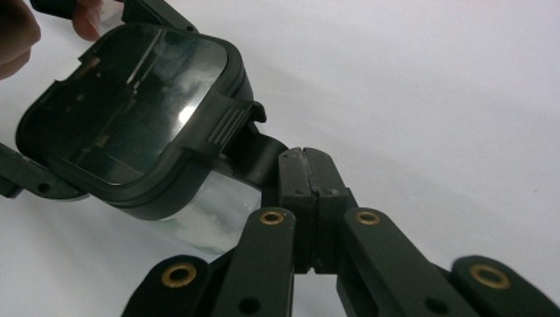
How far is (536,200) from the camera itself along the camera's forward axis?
5.56 inches

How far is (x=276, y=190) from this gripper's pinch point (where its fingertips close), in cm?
2.5

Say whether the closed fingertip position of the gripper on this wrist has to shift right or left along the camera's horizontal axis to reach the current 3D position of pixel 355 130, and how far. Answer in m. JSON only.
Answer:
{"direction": "right", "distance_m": 0.040}

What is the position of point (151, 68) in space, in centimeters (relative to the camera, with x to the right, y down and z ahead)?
(-5.1, -3.6, 11.3)

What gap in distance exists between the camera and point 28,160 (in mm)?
103

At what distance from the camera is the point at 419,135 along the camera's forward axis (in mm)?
171

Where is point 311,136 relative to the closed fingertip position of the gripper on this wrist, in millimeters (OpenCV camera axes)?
(12, -21, 76)

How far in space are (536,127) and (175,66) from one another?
0.622 ft

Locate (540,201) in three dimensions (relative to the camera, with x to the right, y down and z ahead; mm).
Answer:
(129, 21, 141)

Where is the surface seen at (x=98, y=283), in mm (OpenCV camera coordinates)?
(-110, 76, 173)

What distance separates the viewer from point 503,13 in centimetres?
19.8

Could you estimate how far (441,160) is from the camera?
0.16 meters

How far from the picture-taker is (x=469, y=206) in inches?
5.78

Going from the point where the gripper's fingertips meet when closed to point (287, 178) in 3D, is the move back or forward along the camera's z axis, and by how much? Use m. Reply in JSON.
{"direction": "back", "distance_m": 0.029}

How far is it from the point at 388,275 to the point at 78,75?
0.13 meters

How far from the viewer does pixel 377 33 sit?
217 mm

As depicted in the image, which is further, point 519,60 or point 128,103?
point 519,60

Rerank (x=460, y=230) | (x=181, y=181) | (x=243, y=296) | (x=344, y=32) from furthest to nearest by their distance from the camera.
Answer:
(x=344, y=32), (x=460, y=230), (x=181, y=181), (x=243, y=296)

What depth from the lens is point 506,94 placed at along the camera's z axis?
171mm

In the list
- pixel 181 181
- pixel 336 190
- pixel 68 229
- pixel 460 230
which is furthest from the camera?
pixel 68 229

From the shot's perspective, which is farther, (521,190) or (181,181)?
(521,190)

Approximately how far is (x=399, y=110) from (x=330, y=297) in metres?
0.12

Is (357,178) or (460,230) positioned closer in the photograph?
(460,230)

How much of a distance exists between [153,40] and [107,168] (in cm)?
5.6

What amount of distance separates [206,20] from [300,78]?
128mm

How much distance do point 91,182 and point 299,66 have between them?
0.17 metres

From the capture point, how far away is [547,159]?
0.15m
